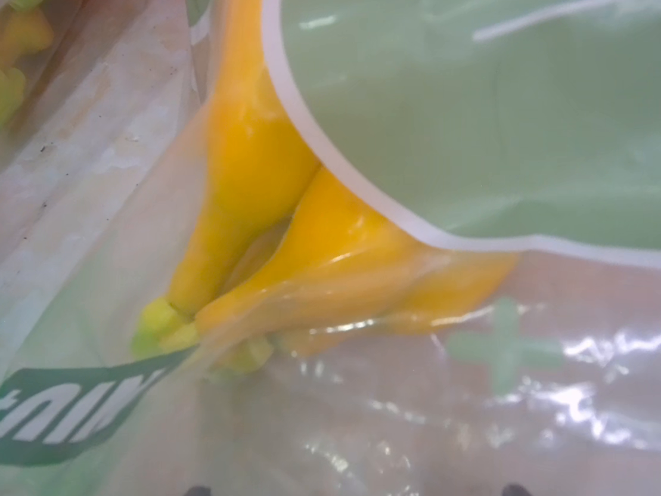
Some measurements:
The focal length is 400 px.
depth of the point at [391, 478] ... 123 millimetres
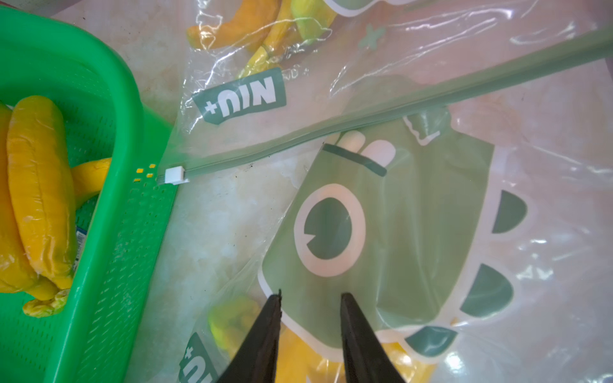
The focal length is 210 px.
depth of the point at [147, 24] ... 234 millimetres
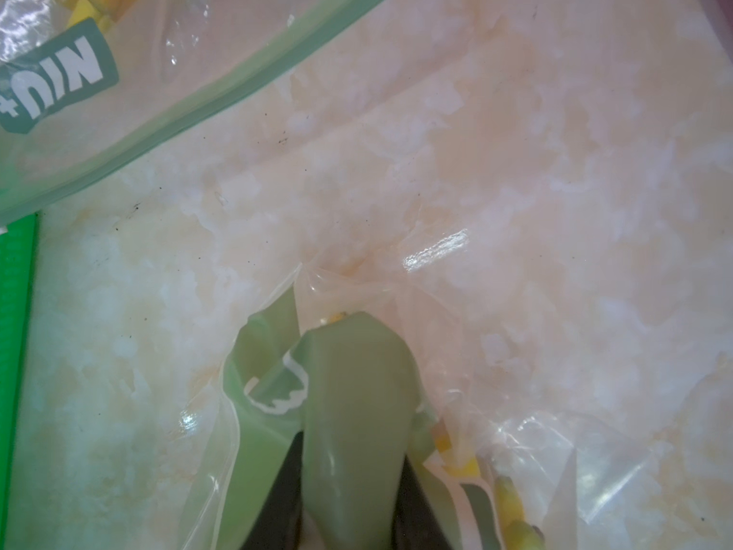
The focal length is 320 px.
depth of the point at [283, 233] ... 191 millimetres
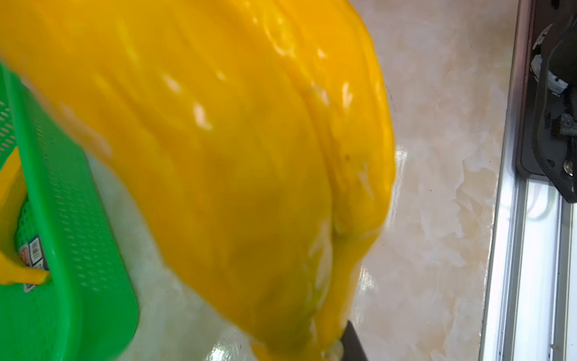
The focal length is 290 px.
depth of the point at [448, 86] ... 256 millimetres
